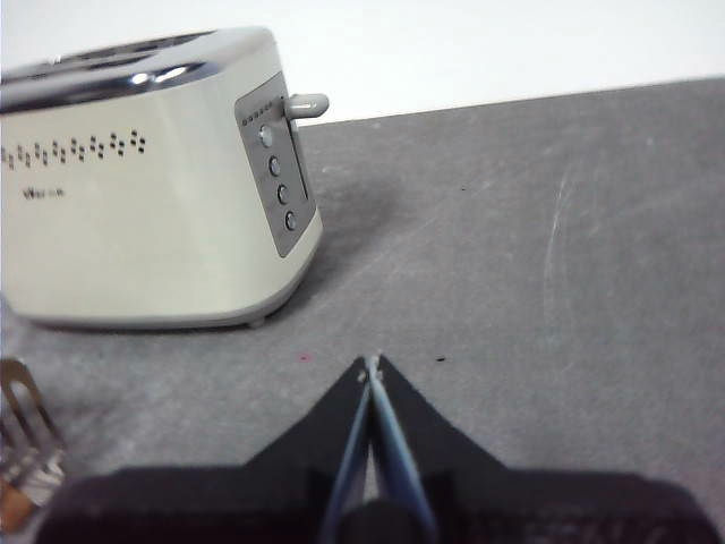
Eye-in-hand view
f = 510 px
Estimate the left/right move needed to align the gripper with the rack at (25, 435).
A. left: 214 mm B. right: 214 mm
A. left: 214 mm
How much more must the gripper move forward for its fingers to be level with the small grey lever knob at (307, 104)?
A. 529 mm B. 133 mm C. 266 mm
C. 266 mm
Vertically, in the tool's frame, how far is it from the tool tip's line to the rack at (25, 435)?
A. up: 137 mm B. down: 137 mm
B. down: 137 mm
Before grasping the small grey lever knob at (307, 104), should you move the gripper right?
A. Yes B. No
B. No
